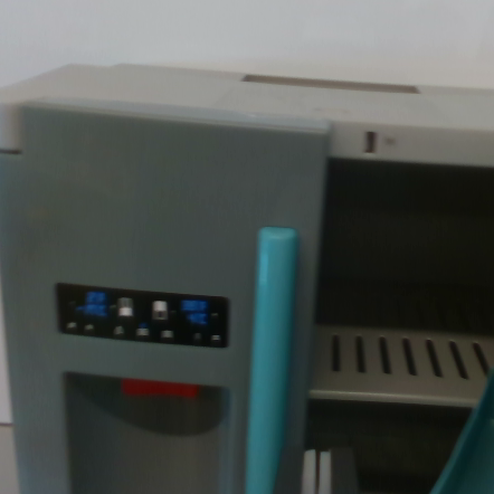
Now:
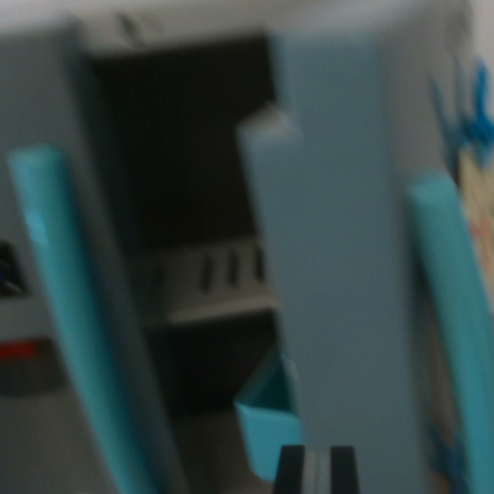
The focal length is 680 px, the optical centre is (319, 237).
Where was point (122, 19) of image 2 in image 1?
[369, 136]
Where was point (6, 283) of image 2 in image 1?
[211, 333]
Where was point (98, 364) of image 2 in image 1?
[272, 425]
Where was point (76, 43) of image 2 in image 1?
[328, 146]
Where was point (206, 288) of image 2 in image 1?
[339, 367]
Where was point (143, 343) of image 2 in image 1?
[305, 412]
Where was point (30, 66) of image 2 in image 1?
[299, 159]
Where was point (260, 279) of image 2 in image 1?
[389, 370]
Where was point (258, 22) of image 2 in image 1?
[483, 157]
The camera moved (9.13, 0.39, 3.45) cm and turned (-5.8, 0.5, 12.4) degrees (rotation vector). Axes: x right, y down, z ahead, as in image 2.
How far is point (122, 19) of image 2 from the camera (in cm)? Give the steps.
In image 1: (369, 136)
Lens distortion: small
Without the rotation = (369, 136) rotated by (5.8, -0.5, -12.4) degrees = (333, 57)
Parallax in x = 333 − 122 = 211 px
Pixels from centre = 333 − 319 = 14 px
Depth = (focal length × move right − pixels from centre × move ahead) ÷ parallax = (680 × 9.13 − 14 × 3.45) ÷ 211 = (6208.4 − 48.3) ÷ 211 = 6160.1 ÷ 211 = 29.2 cm
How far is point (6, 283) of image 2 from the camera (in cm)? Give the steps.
In image 1: (211, 333)
Lens distortion: small
Without the rotation = (211, 333) rotated by (5.8, -0.5, -12.4) degrees = (222, 285)
Parallax in x = 222 − 6 = 216 px
Pixels from centre = 222 − 319 = -97 px
Depth = (focal length × move right − pixels from centre × move ahead) ÷ parallax = (680 × 9.13 − (-97) × 3.45) ÷ 216 = (6208.4 − (-334.65)) ÷ 216 = 6543.05 ÷ 216 = 30.3 cm
